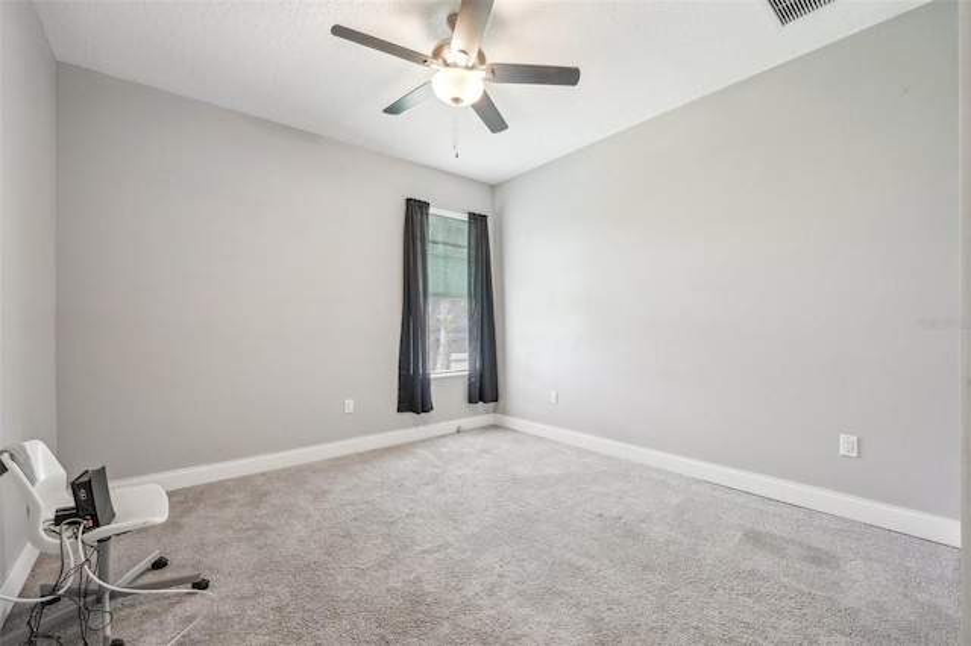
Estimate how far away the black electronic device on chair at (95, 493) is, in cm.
139.5
